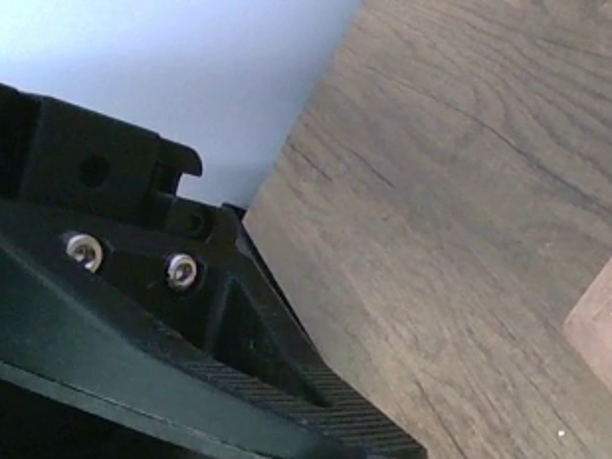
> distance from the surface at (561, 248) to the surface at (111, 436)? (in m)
around 0.262 metres
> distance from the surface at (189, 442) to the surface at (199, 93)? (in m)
around 0.630 metres
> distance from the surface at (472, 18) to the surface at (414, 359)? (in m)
around 0.225 metres
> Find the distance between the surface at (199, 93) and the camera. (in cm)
around 71.0 centimetres
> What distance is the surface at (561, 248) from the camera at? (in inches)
around 14.2 inches
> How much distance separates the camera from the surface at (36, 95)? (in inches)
around 6.0 inches
